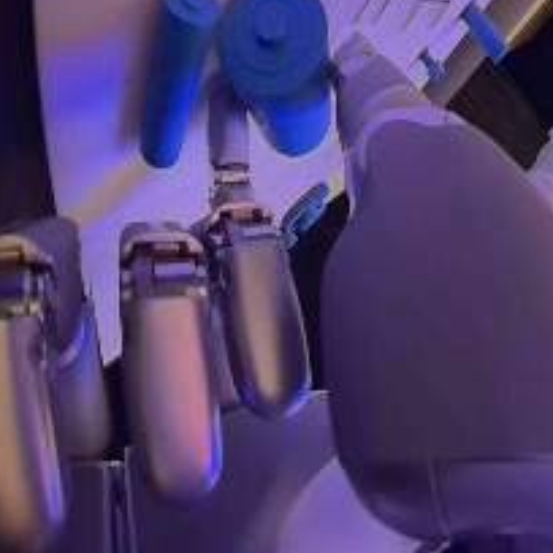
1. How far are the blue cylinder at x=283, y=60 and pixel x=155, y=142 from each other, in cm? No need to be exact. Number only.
4
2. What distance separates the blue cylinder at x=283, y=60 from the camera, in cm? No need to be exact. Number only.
10
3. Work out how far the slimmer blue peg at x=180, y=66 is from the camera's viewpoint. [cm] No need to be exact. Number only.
8
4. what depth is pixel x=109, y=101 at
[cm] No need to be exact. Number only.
10
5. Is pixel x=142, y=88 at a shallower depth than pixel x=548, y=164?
Yes.
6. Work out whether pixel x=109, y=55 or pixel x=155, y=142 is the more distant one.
pixel x=155, y=142
